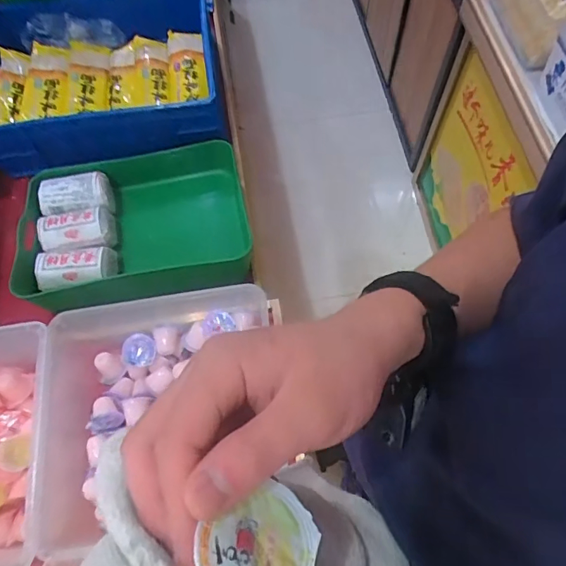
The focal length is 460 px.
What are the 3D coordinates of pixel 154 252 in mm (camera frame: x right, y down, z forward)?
(-252, -59, 902)

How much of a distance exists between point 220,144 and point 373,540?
0.766 metres

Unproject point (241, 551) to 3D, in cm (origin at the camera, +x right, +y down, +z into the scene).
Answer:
(-1.5, 9.7, 16.6)

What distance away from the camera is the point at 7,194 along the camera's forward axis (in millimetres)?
952

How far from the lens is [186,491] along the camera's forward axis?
0.161 metres

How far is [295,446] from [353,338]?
61 millimetres

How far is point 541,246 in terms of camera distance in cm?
26.0

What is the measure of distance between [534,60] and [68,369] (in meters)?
1.058

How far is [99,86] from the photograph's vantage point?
0.959m

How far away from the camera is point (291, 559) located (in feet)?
0.565

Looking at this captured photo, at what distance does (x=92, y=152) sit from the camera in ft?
3.000

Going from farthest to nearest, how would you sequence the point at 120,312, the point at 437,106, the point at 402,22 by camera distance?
the point at 402,22 → the point at 437,106 → the point at 120,312

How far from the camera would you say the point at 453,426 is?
0.856 ft

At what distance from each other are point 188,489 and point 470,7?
46.99 inches

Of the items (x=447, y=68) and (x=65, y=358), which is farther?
(x=447, y=68)

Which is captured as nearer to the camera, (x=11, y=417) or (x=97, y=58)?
(x=11, y=417)

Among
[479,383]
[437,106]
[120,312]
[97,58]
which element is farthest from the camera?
[437,106]

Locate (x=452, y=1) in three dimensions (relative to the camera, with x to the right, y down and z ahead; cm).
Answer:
(55.2, -91.8, 149.9)

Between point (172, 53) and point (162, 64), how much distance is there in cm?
3.7

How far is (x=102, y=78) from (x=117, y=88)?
0.219 feet

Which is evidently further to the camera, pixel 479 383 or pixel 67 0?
pixel 67 0

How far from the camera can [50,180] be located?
2.821ft

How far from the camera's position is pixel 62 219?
82.3 centimetres
